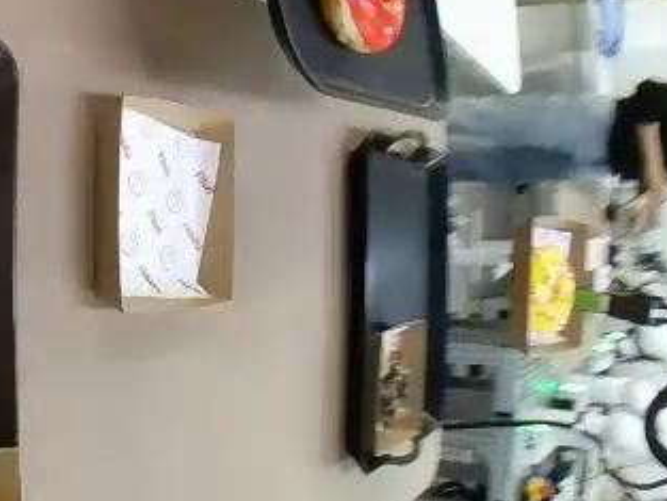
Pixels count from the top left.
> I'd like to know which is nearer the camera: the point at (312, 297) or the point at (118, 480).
the point at (118, 480)
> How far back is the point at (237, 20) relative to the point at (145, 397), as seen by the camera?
10.2 centimetres
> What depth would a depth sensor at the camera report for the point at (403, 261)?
98.4 centimetres
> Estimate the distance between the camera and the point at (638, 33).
421.2 centimetres
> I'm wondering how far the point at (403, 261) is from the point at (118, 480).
54.5 centimetres
